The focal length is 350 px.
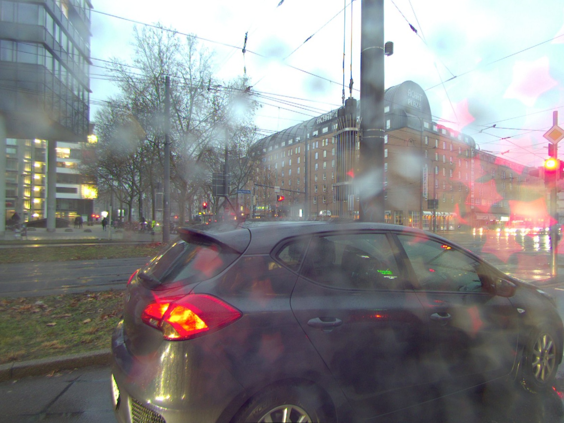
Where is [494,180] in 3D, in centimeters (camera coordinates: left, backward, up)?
(-669, -1087, 93)

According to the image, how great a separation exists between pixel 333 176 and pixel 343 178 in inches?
14.5

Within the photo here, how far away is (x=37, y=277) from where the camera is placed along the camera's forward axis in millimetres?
8884

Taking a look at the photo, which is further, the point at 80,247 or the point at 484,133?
the point at 80,247

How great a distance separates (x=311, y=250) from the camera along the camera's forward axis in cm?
285

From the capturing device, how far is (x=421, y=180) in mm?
69590

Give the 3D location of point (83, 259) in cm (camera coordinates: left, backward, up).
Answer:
(724, -1271, -167)

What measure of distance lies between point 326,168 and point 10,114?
35.2m

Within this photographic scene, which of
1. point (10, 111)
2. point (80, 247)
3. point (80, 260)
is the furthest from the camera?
point (10, 111)

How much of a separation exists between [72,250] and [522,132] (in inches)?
699

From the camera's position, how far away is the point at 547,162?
2799 centimetres

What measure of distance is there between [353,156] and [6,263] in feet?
38.8

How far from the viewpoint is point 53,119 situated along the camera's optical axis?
32012 mm

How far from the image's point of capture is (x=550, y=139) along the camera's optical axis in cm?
1003

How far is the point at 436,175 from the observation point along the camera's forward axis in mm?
74321

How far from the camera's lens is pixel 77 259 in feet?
41.6

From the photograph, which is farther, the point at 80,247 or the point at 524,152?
the point at 80,247

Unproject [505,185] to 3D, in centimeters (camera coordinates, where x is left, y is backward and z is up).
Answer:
(-696, -1073, 77)

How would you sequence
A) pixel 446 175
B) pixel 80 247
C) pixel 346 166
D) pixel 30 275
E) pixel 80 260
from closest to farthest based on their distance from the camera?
pixel 346 166 → pixel 30 275 → pixel 80 260 → pixel 80 247 → pixel 446 175

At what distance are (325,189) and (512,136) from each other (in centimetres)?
776

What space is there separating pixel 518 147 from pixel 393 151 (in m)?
60.6

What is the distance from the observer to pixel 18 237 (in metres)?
24.7

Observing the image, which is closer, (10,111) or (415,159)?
(10,111)
